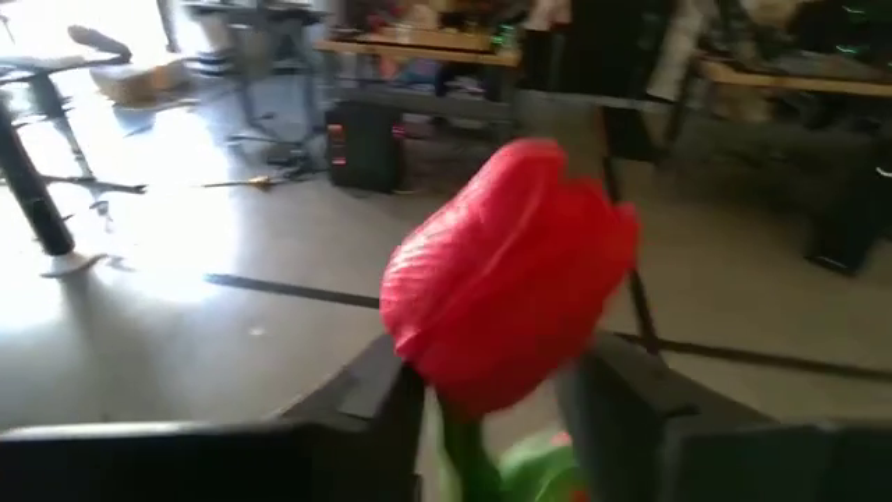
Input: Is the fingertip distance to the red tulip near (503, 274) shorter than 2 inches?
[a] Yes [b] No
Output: [a] Yes
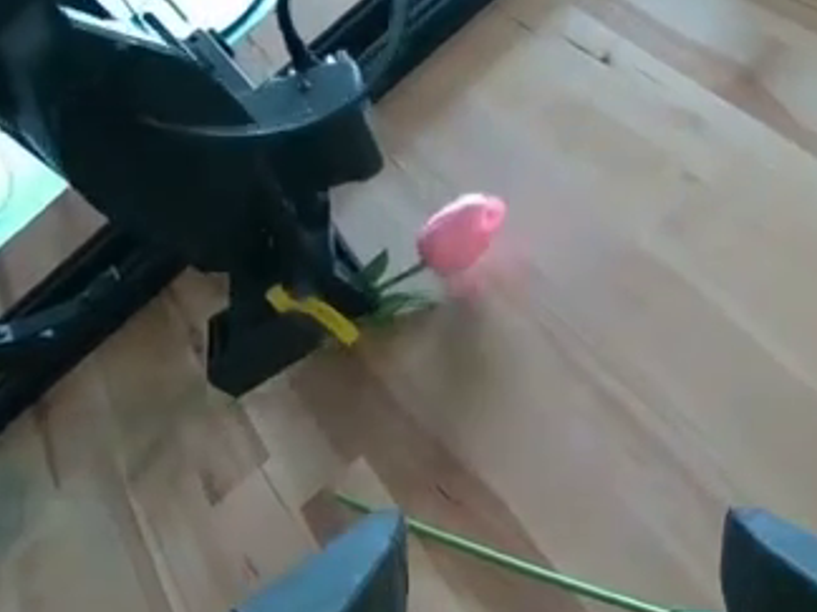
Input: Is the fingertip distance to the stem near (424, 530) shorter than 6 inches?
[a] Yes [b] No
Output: [b] No
